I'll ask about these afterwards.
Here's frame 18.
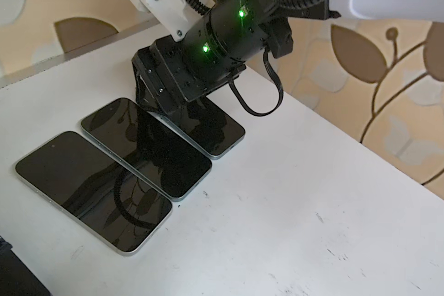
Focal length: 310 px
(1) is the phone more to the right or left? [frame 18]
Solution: Left
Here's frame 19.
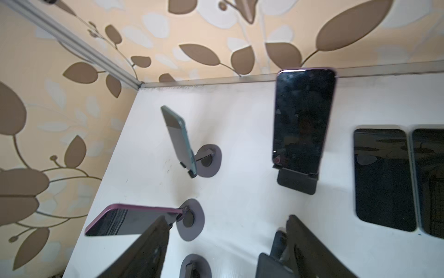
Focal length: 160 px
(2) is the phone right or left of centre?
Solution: Right
